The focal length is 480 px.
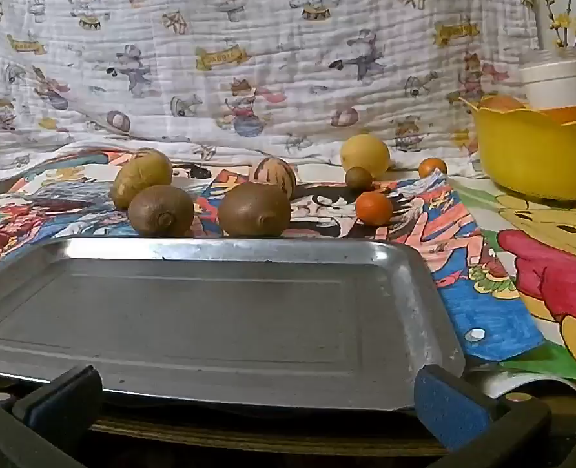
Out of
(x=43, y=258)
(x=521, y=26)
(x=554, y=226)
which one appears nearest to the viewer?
(x=43, y=258)

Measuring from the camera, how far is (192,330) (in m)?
0.268

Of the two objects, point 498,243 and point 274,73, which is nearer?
point 498,243

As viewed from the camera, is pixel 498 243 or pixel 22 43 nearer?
pixel 498 243

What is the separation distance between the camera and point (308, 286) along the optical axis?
31.8 centimetres

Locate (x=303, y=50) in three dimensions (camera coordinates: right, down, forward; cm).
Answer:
(2.2, -23.9, 59.6)

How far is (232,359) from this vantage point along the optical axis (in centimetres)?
24.0

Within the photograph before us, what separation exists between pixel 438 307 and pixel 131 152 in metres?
0.527

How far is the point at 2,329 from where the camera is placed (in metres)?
0.259

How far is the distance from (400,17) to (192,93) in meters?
0.294

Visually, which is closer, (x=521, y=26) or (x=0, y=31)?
(x=521, y=26)

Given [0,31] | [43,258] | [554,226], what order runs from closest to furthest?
[43,258] → [554,226] → [0,31]

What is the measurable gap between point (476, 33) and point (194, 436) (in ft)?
1.975

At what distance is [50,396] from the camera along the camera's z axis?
3.64 inches

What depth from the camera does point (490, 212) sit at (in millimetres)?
403

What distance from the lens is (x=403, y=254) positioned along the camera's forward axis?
33.1 cm

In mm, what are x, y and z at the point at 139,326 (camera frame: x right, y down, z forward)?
(-87, 54, 272)

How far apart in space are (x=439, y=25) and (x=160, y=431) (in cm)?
57.7

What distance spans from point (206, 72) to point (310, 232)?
31.3 centimetres

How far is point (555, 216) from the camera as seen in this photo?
45.5 cm

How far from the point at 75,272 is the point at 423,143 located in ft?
1.575

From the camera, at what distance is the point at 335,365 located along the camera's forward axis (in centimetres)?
22.8

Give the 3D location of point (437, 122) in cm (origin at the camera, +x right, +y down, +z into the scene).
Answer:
(20.3, -15.1, 62.2)
